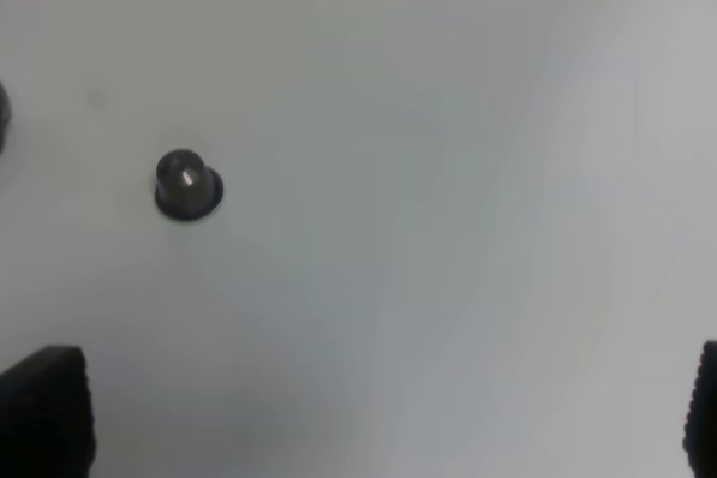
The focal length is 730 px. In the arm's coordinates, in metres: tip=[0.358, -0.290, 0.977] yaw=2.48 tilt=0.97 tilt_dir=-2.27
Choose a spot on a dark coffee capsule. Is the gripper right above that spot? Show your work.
Dark coffee capsule: at (187, 187)
Spot straight below the gripper: below the picture
Offset right in the picture ≈ -0.085 m
Offset up in the picture ≈ 0.174 m
Picture right, in the arm's axes = (cos(yaw), sin(yaw)) = (cos(2.48), sin(2.48)) = (-0.789, 0.614)
Picture up, in the arm's axes = (-sin(yaw), cos(yaw)) = (-0.614, -0.789)
Move = offset right · picture right + offset up · picture up = -0.085 · (-0.789, 0.614) + 0.174 · (-0.614, -0.789) = (-0.040, -0.189) m
Target = tip + move = (0.358, -0.290) + (-0.040, -0.189) = (0.318, -0.479) m
Distance to move = √((-0.040)² + (-0.189)²) = 0.193 m
Lined up (within 0.02 m)? 0.193 ≥ 0.02, so no
